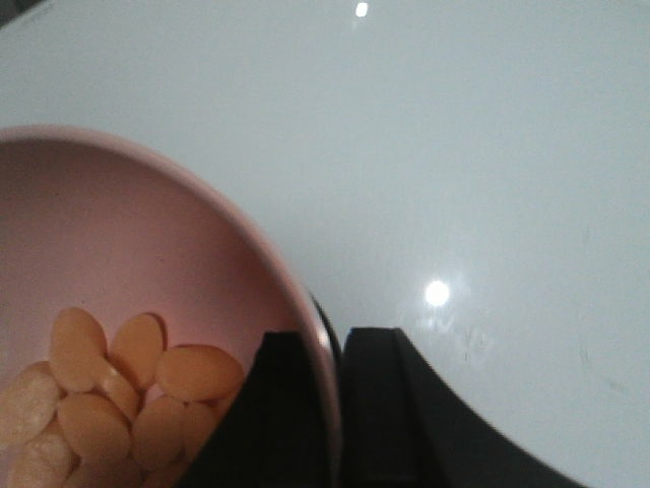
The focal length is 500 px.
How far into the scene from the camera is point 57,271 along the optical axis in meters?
0.150

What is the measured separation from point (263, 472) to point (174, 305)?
0.095m

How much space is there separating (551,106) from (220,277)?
15.76 inches

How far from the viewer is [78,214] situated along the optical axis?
5.45 inches

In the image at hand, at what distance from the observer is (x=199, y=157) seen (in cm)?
44.8

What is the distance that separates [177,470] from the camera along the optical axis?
0.494 ft

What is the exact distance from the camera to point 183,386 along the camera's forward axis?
0.152m

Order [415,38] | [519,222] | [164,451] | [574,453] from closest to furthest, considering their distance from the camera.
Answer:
[164,451] < [574,453] < [519,222] < [415,38]

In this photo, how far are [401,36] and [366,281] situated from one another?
29.0cm

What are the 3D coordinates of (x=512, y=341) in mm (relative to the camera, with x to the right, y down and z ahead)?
(125, 72, 331)

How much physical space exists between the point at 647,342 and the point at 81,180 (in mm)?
345

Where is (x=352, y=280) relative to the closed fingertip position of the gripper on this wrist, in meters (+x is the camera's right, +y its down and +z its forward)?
(0.020, 0.003, 0.249)

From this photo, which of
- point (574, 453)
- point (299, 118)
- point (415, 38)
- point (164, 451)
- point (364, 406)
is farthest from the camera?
point (415, 38)

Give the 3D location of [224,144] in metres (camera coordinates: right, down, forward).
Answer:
(-0.088, -0.079, 0.455)

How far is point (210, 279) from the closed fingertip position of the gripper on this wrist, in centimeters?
5.4

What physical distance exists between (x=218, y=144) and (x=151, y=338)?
1.059ft

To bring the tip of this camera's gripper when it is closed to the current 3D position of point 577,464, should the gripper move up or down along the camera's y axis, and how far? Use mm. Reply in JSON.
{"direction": "down", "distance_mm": 100}

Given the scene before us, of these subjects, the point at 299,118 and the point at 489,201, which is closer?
the point at 489,201

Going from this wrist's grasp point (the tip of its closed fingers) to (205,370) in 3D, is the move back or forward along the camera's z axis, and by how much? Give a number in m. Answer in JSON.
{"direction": "forward", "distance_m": 0.036}

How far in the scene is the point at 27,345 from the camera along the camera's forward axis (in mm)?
151

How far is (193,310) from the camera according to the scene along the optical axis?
0.509 feet

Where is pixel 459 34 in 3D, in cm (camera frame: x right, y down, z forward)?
(14.1, -20.3, 51.6)

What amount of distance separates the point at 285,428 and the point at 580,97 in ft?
1.538

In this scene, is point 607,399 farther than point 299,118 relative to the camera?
No

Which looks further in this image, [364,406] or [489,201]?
[489,201]

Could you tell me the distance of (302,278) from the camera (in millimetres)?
370

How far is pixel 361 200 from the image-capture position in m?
0.407
